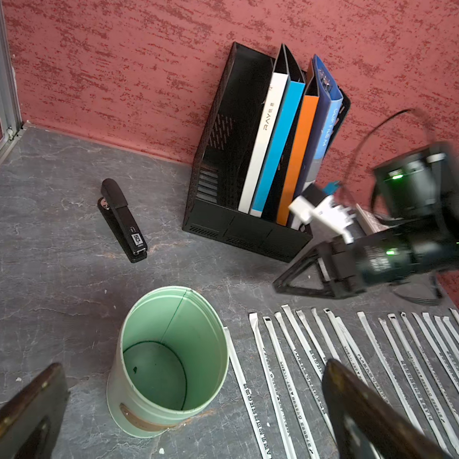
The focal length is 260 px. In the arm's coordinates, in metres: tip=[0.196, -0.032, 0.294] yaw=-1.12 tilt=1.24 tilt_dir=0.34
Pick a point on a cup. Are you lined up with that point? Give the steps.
Cup: at (171, 365)
Spot straight below the gripper: (118, 449)
Gap right in the image ≈ 0.054 m
Gap up in the image ≈ 0.085 m
Image right, in the arm's axes = (cos(yaw), sin(yaw)) = (cos(-1.12), sin(-1.12)) = (0.436, -0.900)
Image up, in the arm's axes = (-sin(yaw), cos(yaw)) = (0.900, 0.436)
Move = gap right × image right + gap up × image up = 0.054 × (0.436, -0.900) + 0.085 × (0.900, 0.436) = (0.100, -0.012) m
Goal = tip + move = (0.196, -0.032) + (0.100, -0.012) = (0.296, -0.044) m
Distance to move = √(0.100² + (-0.012)²) = 0.101 m
Lined up (within 0.02 m)? 0.101 ≥ 0.02, so no
